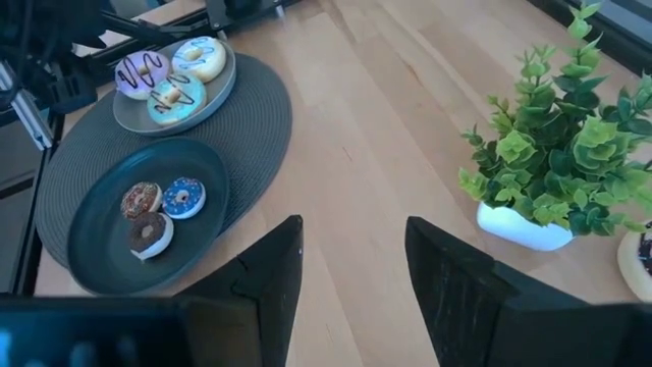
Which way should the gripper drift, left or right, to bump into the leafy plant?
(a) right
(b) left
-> (a)
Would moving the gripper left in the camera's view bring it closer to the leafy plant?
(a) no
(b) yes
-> (a)
